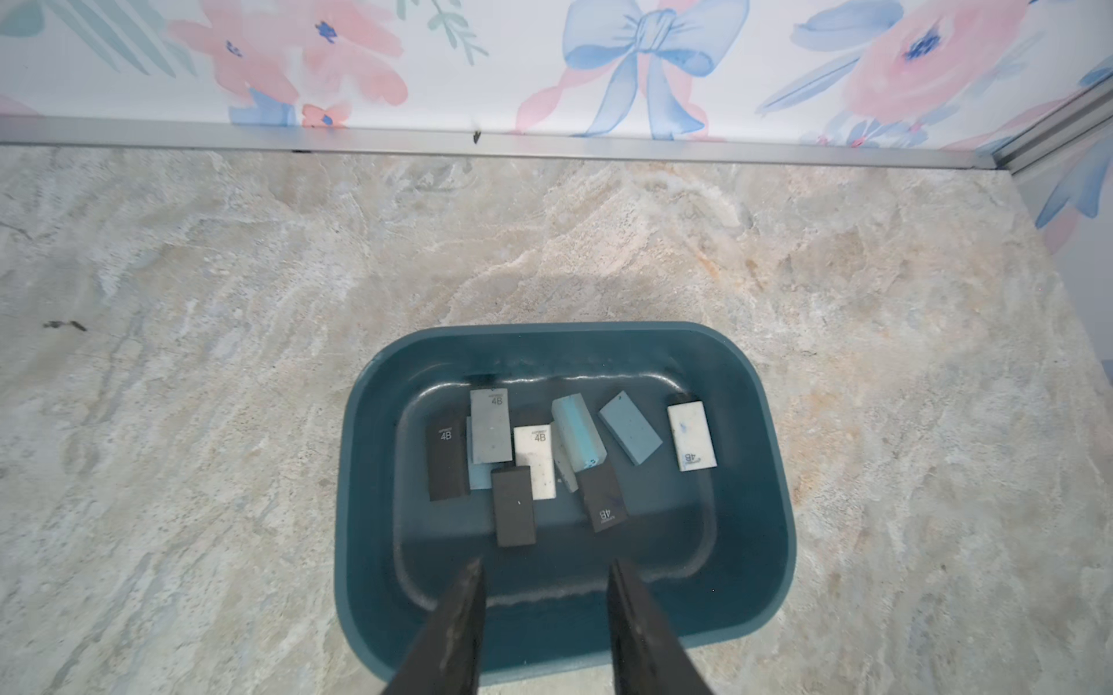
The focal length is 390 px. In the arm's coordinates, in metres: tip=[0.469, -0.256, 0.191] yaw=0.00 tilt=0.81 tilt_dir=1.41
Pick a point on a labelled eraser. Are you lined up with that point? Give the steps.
Labelled eraser: at (686, 416)
Spot straight below the gripper: (507, 526)
Gap right in the picture ≈ 0.128 m
Gap up in the picture ≈ 0.067 m
Picture right, in the arm's axes = (cos(yaw), sin(yaw)) = (cos(0.00), sin(0.00)) = (1.000, 0.000)
Picture up, in the arm's axes = (-sin(yaw), cos(yaw)) = (0.000, 1.000)
Move = gap right · picture right + gap up · picture up = 0.128 · (1.000, 0.000) + 0.067 · (0.000, 1.000) = (0.128, 0.067) m
Target = tip + move = (0.469, -0.256) + (0.128, 0.067) = (0.597, -0.189) m
Length of the move = √(0.128² + 0.067²) = 0.144 m
Lined up (within 0.02 m)? 0.144 ≥ 0.02, so no
